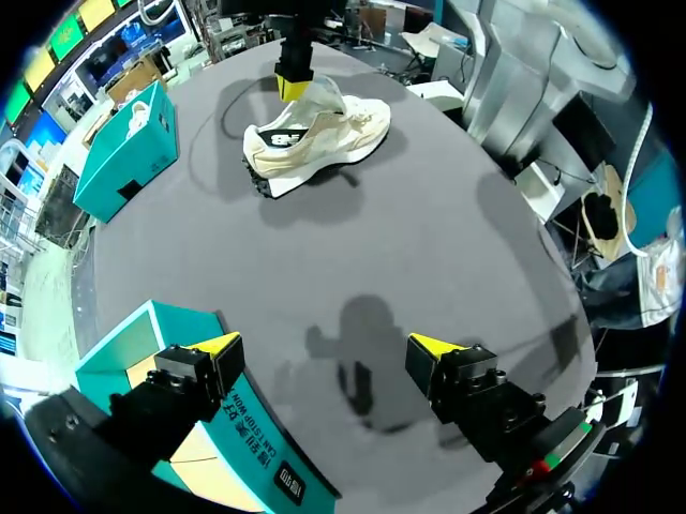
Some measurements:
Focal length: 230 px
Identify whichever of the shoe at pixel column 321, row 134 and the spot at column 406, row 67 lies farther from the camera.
Of the pair the shoe at pixel column 321, row 134 and the spot at column 406, row 67, the one farther out is the spot at column 406, row 67.
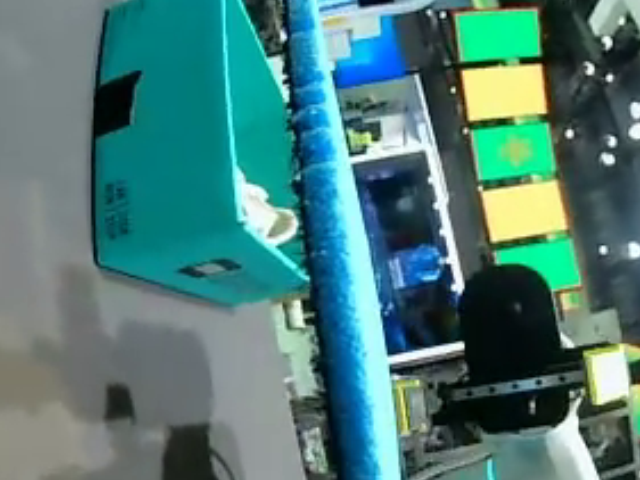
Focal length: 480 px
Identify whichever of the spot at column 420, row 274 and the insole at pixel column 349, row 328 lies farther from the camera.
Of the pair the spot at column 420, row 274 and the insole at pixel column 349, row 328, the one farther out is the spot at column 420, row 274.
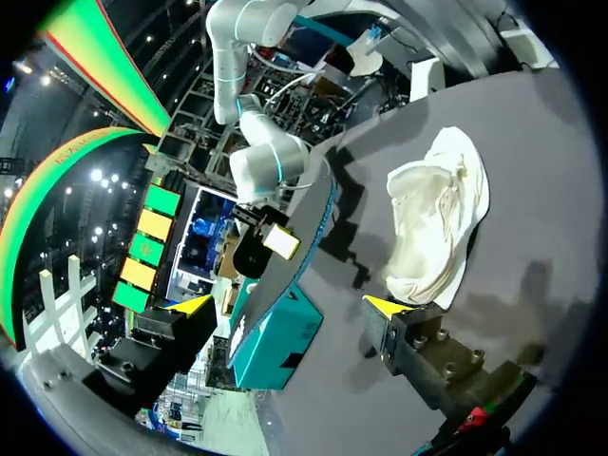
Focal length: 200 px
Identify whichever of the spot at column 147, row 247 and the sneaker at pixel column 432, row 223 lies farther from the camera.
Of the pair the spot at column 147, row 247 and the sneaker at pixel column 432, row 223, the one farther out is the spot at column 147, row 247.
